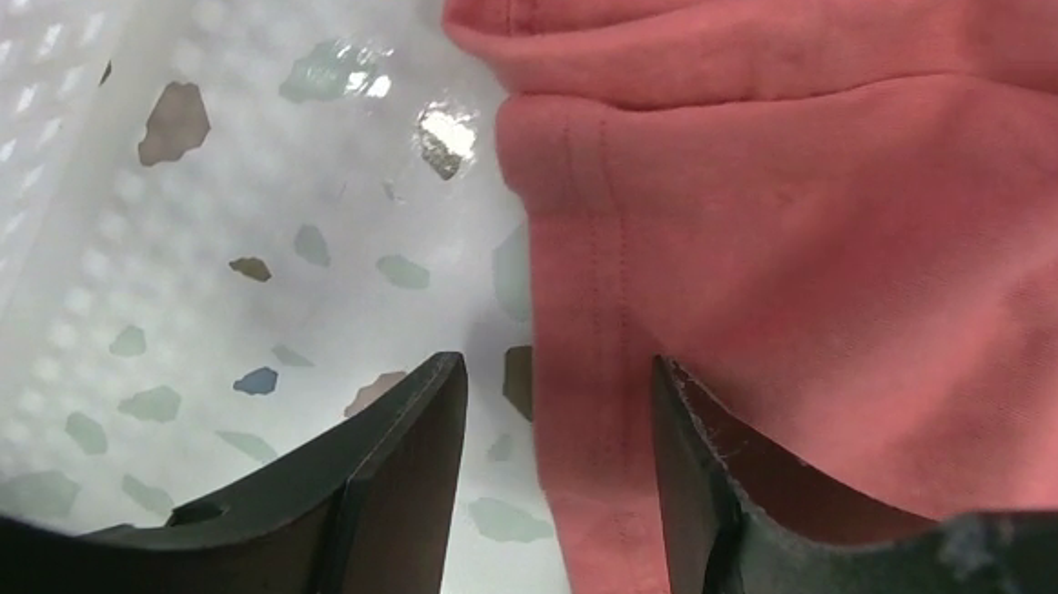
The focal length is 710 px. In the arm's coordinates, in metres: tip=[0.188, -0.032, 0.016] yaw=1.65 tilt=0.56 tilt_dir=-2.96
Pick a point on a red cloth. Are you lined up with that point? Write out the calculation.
Red cloth: at (831, 62)
Spot straight below the gripper: (556, 365)
Gap right in the image ≈ 0.049 m
Gap up in the image ≈ 0.063 m
Image right, in the arm's axes = (cos(yaw), sin(yaw)) = (cos(1.65), sin(1.65)) = (-0.079, 0.997)
Image up, in the arm's axes = (-sin(yaw), cos(yaw)) = (-0.997, -0.079)
Move = gap right · image right + gap up · image up = 0.049 · (-0.079, 0.997) + 0.063 · (-0.997, -0.079) = (-0.067, 0.044) m
Target = tip + move = (0.188, -0.032) + (-0.067, 0.044) = (0.121, 0.012) m
Length of the move = √((-0.067)² + 0.044²) = 0.080 m
Lined up (within 0.02 m)? 0.080 ≥ 0.02, so no
